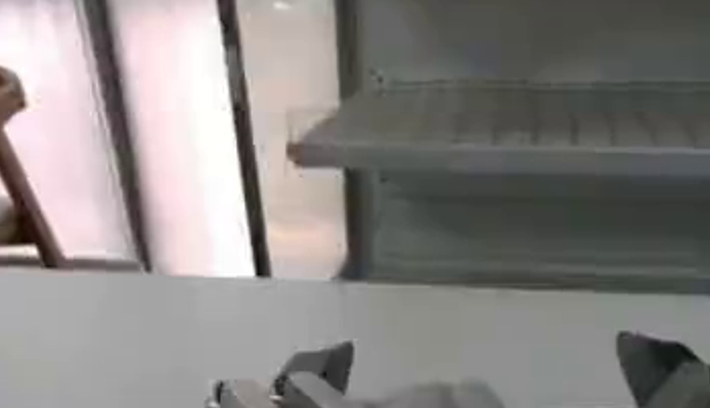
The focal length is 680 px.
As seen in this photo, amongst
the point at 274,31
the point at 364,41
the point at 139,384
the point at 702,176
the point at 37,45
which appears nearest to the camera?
the point at 139,384

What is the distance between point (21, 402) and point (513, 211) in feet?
3.534

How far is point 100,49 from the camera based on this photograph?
5.848ft

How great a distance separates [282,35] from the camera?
1.606 m

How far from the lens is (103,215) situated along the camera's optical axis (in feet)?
6.507

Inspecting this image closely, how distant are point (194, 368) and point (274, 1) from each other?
1.325 m

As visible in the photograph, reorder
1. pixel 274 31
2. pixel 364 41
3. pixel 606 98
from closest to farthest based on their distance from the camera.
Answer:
pixel 606 98 → pixel 364 41 → pixel 274 31

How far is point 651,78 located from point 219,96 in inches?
40.31

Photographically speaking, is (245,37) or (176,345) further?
(245,37)

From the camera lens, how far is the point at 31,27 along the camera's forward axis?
1.855m

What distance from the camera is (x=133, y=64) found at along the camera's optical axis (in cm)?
177.9

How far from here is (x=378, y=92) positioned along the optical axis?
4.210 feet

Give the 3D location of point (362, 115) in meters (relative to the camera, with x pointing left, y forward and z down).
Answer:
(-0.016, 1.132, -0.146)

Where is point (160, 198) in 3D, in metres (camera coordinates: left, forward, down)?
(0.500, 1.891, -0.013)

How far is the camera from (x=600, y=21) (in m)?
1.187

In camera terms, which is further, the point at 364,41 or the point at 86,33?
the point at 86,33

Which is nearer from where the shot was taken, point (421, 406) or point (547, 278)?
point (421, 406)

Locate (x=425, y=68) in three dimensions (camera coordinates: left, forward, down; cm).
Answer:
(-14.0, 131.6, -26.3)

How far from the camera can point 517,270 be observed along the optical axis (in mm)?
1360

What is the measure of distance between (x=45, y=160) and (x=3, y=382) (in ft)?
5.686

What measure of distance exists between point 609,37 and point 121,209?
1.348 m

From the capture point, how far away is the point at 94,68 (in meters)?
1.807

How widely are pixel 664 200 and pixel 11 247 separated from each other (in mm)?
1510
